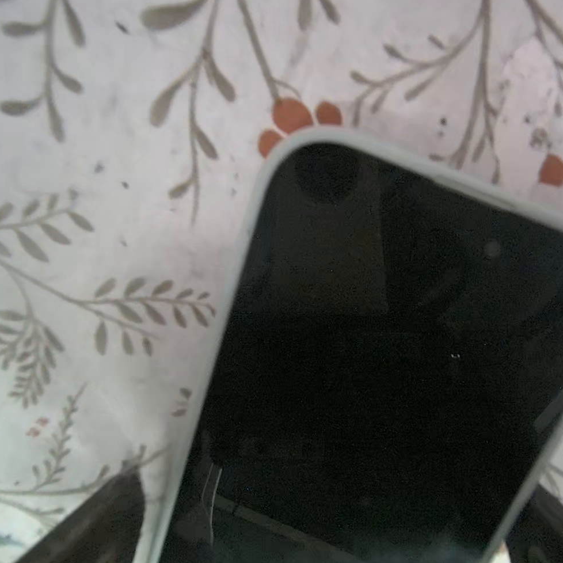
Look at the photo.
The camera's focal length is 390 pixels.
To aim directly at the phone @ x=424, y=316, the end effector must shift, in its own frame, up.
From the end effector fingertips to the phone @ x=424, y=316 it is 50 millimeters.
